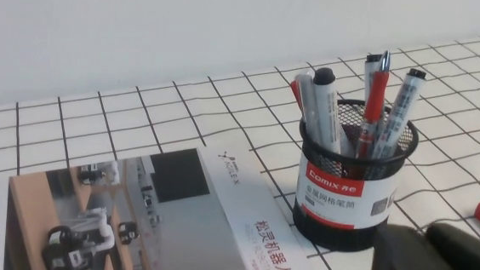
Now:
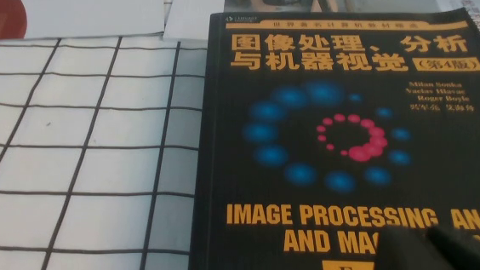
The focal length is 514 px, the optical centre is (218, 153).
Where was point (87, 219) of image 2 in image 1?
out of view
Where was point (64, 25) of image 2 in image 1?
out of view
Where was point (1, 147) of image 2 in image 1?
out of view
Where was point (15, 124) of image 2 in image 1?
out of view
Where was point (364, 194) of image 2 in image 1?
out of view
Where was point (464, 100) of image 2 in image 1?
out of view
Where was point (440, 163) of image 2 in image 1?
out of view
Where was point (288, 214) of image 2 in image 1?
out of view
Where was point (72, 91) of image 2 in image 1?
out of view
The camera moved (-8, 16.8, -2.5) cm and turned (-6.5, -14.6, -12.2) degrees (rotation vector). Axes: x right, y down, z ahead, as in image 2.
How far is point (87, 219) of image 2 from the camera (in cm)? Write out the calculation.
Match in image 1: out of view, so can't triangulate
Depth by eye ≈ 28.1 cm
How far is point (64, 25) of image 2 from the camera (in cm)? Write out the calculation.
Match in image 1: out of view, so can't triangulate
Depth by eye ≈ 43.5 cm
